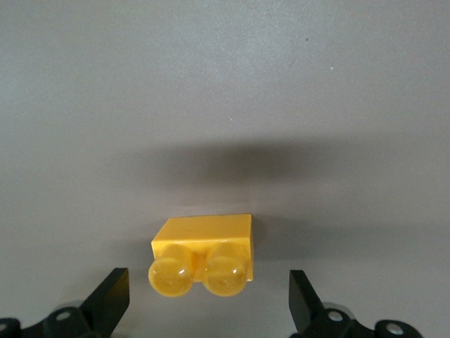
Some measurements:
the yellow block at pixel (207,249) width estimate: 63 mm
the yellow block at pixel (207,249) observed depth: 171 mm
